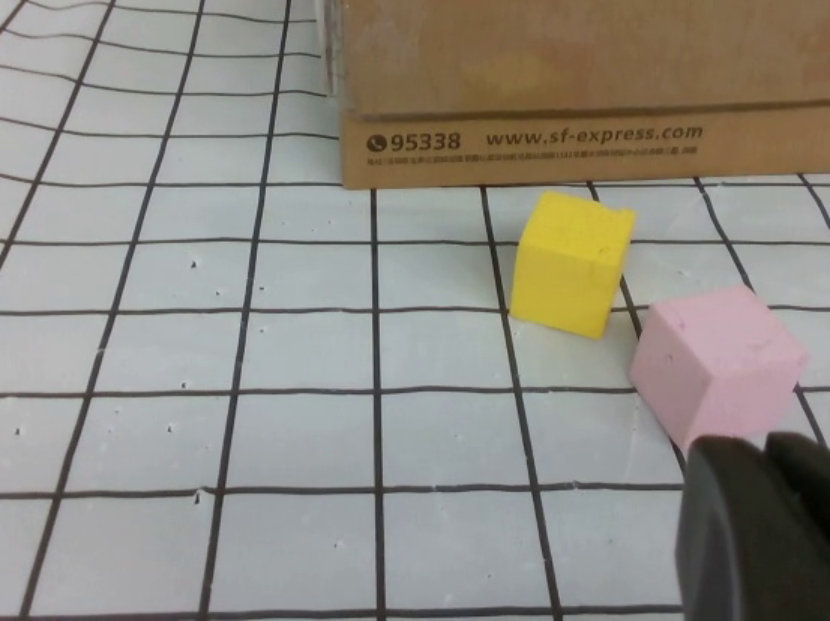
If the frame were rotated by one half-turn, where would the pink cube near [713, 365] sit relative to the yellow cube near [571, 263], right or left?

Left.

If the yellow cube near [571, 263] is going to bump into the pink cube near [713, 365] by moving sideways, it has to move which way in the picture, right or left?

Right.

